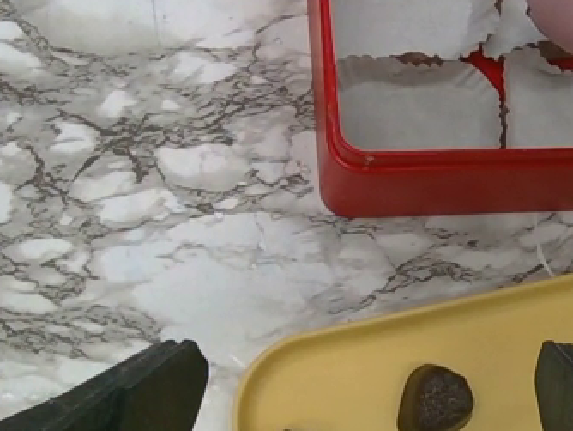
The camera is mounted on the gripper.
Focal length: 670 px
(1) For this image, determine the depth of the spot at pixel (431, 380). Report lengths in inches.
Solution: about 10.4in
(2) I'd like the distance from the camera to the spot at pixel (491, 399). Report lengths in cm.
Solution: about 27.5cm
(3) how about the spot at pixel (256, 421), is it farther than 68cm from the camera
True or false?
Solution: false
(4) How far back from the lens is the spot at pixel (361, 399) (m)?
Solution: about 0.275m
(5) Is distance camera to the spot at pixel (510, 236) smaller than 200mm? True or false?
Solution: false
